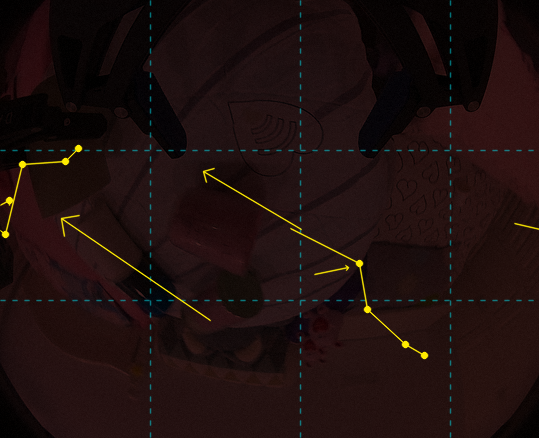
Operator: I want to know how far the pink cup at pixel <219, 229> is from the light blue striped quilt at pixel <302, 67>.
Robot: 124 mm
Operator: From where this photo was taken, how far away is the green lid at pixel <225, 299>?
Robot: 208 mm
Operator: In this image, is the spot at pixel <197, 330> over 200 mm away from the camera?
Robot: yes
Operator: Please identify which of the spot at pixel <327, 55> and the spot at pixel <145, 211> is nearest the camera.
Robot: the spot at pixel <327, 55>
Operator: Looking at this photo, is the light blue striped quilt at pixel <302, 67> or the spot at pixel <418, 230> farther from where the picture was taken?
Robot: the spot at pixel <418, 230>
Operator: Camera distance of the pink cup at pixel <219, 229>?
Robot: 138 mm
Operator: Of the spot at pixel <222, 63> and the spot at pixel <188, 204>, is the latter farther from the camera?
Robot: yes
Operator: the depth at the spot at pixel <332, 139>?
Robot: 141 mm
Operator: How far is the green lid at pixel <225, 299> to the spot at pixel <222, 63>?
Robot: 218 mm
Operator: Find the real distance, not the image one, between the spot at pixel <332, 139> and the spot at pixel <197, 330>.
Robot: 304 mm
